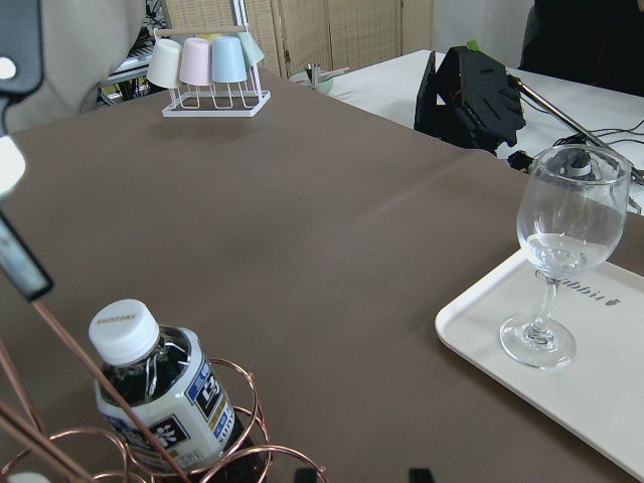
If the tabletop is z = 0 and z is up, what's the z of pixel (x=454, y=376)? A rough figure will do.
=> approx. 0 inches
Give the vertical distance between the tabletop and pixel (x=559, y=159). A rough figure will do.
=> approx. 8 inches
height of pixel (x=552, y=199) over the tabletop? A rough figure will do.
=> approx. 7 inches
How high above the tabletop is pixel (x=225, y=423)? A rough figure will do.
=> approx. 4 inches
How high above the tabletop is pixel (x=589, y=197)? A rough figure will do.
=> approx. 7 inches
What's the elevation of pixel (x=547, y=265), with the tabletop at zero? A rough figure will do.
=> approx. 5 inches
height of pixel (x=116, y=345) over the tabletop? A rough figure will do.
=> approx. 8 inches
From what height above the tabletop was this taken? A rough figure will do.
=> approx. 15 inches
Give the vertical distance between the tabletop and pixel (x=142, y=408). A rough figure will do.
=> approx. 7 inches
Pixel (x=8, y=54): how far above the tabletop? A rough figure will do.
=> approx. 14 inches
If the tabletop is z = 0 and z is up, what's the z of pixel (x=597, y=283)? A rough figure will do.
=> approx. 0 inches
